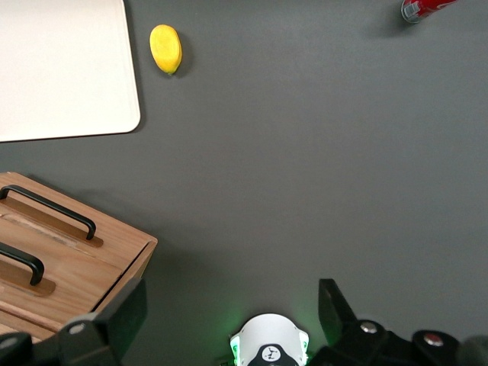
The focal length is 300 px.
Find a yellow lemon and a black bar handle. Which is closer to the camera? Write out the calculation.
Yellow lemon: at (165, 43), depth ≈ 53.1 cm
Black bar handle: at (23, 257), depth ≈ 37.4 cm
Comparison: 37.4 < 53.1
Closer: black bar handle
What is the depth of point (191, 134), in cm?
60.9
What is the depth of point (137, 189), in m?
0.633
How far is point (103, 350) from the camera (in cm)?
9.4
